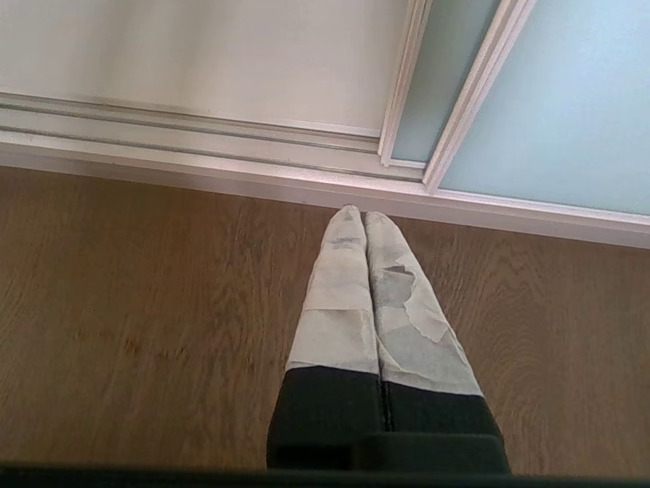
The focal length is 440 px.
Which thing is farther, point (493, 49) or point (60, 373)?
point (60, 373)

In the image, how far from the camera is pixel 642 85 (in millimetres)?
402

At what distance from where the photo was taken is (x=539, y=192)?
608 millimetres

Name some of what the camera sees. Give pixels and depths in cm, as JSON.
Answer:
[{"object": "sliding wardrobe door", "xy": [603, 102], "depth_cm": 42.6}, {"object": "floor", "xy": [88, 304], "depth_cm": 66.9}]

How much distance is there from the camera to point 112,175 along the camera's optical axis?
725mm

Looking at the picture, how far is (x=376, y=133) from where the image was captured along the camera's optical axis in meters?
0.692

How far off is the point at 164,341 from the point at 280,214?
26.8 cm

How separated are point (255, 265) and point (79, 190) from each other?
1.089 feet

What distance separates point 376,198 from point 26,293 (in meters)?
0.569

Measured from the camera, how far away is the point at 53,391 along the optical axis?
62.7 cm

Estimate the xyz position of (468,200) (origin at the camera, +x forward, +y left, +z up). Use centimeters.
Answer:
(65.1, -21.4, 6.5)

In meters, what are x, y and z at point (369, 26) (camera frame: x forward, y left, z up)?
(0.751, -0.077, 0.377)

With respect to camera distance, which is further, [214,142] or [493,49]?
[214,142]

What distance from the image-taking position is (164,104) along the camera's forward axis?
0.700m

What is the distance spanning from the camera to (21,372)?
2.079ft

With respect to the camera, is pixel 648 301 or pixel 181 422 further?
pixel 648 301

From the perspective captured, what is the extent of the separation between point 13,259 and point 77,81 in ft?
1.014

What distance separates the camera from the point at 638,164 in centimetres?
51.4
